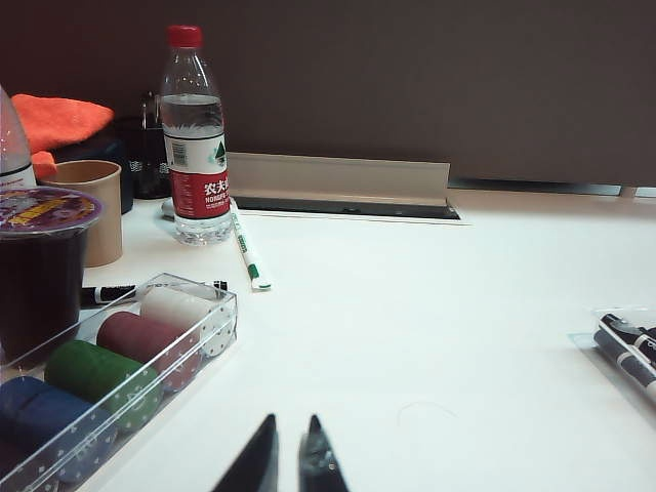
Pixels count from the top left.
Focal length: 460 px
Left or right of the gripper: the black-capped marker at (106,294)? Left for the black-capped marker at (106,294).
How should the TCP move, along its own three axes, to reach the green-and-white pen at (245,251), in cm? Shift 9.6 centimetres to the left, 17.5 centimetres down and 38.4 centimetres forward.
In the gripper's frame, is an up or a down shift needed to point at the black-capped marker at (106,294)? For pointing at the black-capped marker at (106,294), the required vertical shift in the gripper's own frame is down.
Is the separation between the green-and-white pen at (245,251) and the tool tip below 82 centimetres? yes
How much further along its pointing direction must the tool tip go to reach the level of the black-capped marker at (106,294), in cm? I'd say 27.4 centimetres.
